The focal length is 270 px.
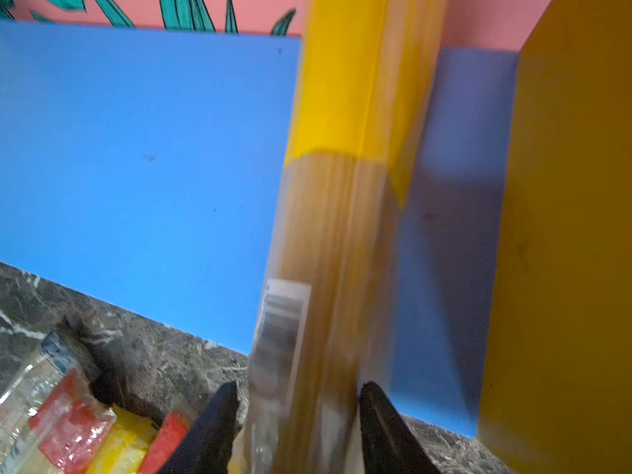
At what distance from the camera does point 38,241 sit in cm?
17.0

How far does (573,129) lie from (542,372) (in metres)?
0.08

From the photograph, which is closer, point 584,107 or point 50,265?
point 584,107

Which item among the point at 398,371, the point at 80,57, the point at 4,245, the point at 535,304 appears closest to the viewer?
the point at 535,304

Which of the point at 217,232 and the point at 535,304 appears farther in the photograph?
the point at 217,232

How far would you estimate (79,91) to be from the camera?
20.4cm

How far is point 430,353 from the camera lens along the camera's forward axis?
0.13 metres

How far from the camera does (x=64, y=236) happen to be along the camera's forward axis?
0.555ft

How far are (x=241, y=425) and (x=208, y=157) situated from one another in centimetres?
23.8

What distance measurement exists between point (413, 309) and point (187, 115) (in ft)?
0.61

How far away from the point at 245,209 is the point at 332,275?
0.09 meters

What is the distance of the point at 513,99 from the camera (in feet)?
0.52

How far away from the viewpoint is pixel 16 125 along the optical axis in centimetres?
20.2

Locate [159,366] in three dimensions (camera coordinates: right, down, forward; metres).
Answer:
(-0.173, 0.134, 0.278)

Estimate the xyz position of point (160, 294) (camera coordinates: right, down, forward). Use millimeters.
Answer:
(-93, 32, 151)

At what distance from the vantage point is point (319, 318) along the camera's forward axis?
0.08m

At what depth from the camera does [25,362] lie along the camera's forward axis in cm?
26.7
